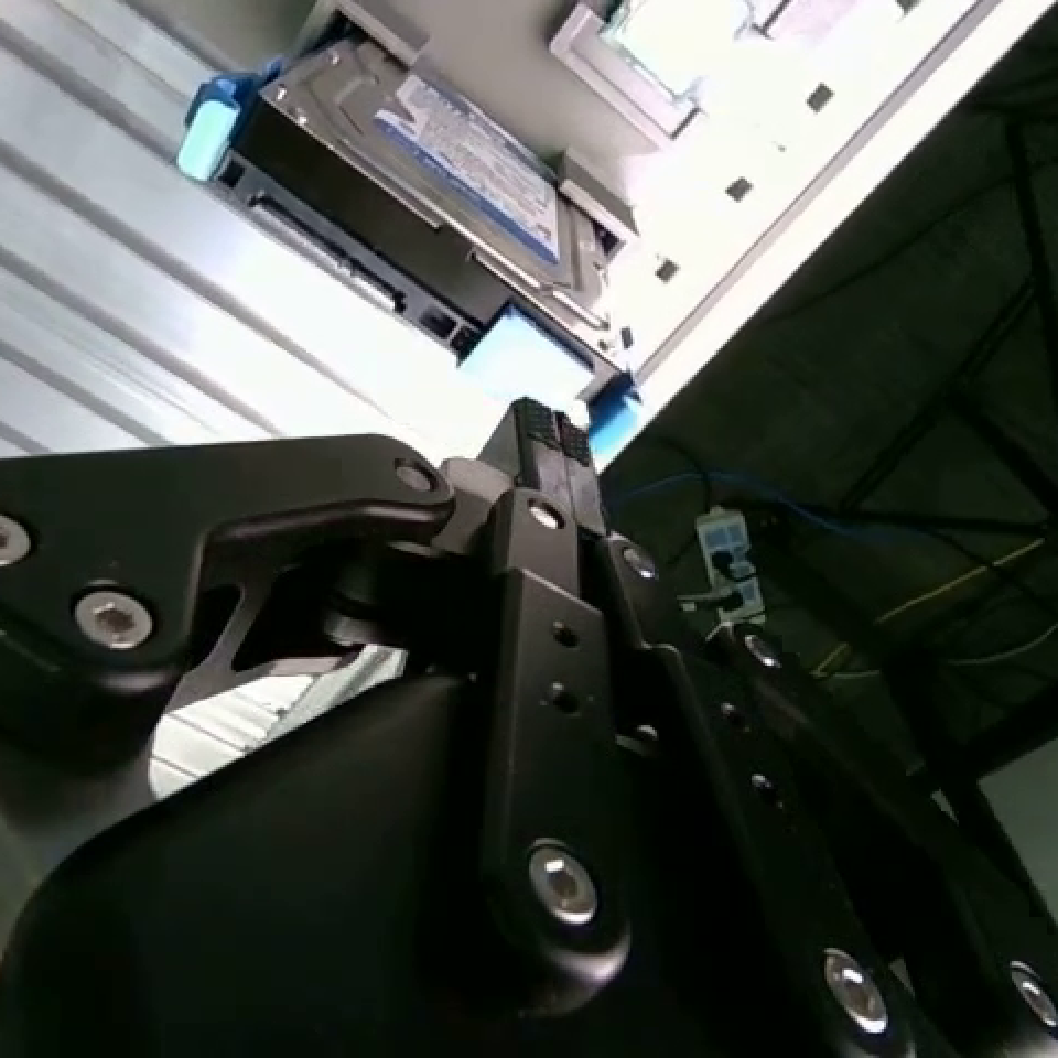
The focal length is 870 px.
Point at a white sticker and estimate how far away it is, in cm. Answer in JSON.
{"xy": [446, 131], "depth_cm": 25.0}
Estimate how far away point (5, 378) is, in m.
0.389
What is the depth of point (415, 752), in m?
0.080
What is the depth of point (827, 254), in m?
1.153
